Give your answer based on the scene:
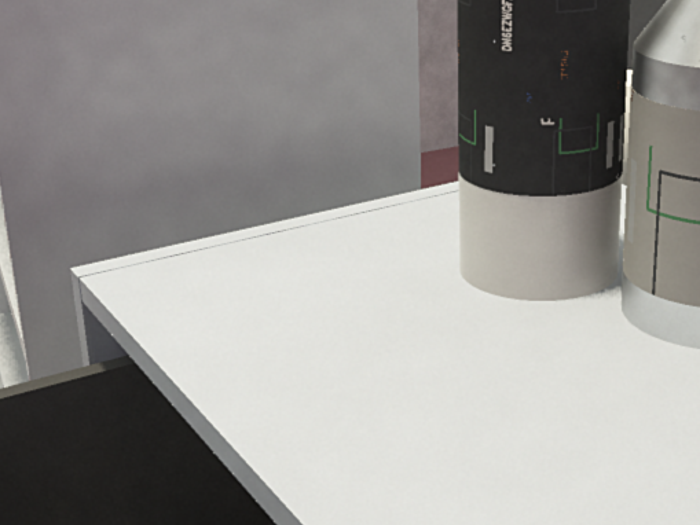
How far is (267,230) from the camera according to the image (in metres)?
0.520

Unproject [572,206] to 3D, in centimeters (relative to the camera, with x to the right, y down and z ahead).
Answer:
(7.8, -1.9, 43.1)

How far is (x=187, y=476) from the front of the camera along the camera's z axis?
0.518m

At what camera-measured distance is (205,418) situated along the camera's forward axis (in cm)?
37.7

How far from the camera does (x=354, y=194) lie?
608 mm

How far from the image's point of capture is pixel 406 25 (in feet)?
1.923

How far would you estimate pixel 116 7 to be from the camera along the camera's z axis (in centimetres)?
53.5

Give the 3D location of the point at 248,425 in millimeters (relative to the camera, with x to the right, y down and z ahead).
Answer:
(-30, 49, 371)

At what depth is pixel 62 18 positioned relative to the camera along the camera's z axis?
1.736ft

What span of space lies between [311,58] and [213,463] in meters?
0.192

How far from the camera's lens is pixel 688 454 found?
0.346 m

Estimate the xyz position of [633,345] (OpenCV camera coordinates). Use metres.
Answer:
(0.094, 0.028, 0.409)

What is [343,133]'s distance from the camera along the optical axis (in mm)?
594
